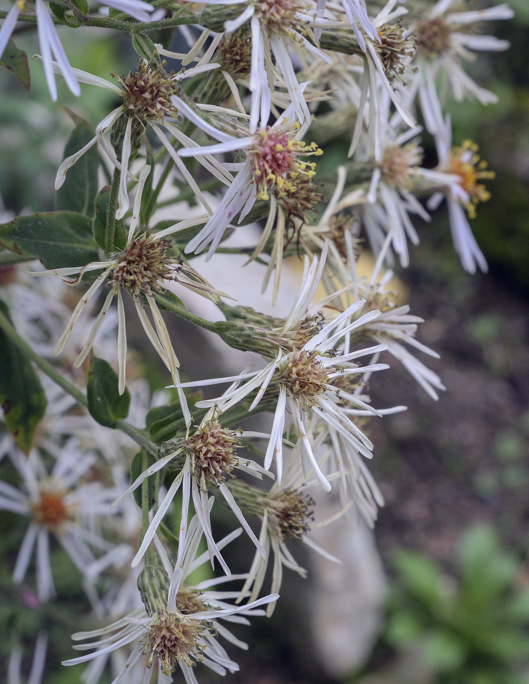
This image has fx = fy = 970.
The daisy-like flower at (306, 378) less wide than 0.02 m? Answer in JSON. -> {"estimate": false}
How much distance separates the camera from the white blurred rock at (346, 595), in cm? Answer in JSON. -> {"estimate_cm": 37.4}
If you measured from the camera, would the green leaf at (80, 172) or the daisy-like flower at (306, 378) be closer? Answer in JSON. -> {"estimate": "daisy-like flower"}
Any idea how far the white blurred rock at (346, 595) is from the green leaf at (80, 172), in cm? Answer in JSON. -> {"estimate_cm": 25.1}
